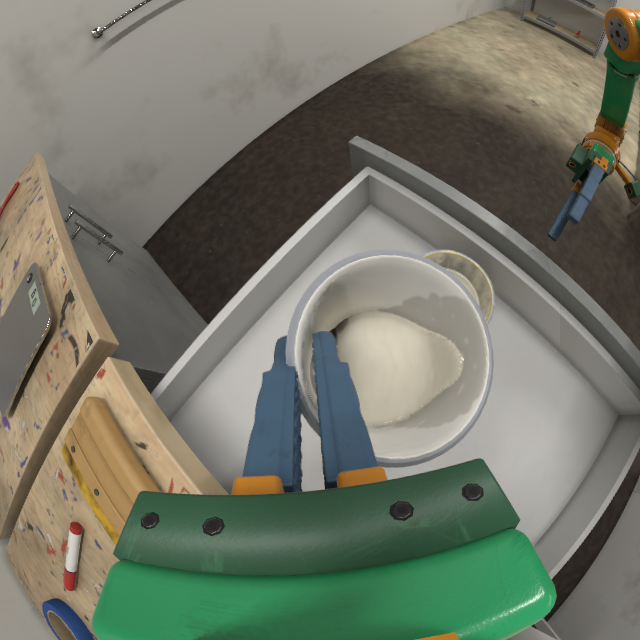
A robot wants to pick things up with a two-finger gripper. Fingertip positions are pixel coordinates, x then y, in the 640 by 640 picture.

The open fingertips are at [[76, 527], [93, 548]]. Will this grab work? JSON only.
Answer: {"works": false, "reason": "off_balance"}

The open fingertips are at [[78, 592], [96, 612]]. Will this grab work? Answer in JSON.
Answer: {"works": false, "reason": "misses"}

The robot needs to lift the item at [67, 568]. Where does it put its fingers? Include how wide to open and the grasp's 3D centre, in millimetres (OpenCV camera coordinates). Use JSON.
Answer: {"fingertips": [[65, 526], [92, 563]], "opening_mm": 62, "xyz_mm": [-304, 282, 222]}

